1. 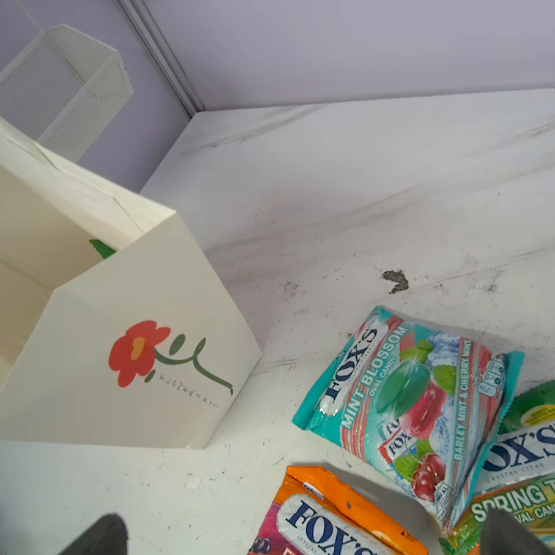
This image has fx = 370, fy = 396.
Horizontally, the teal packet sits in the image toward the right.
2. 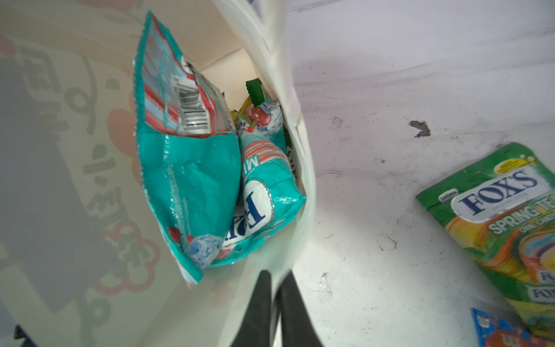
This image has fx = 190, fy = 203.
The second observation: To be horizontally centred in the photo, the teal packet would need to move right.
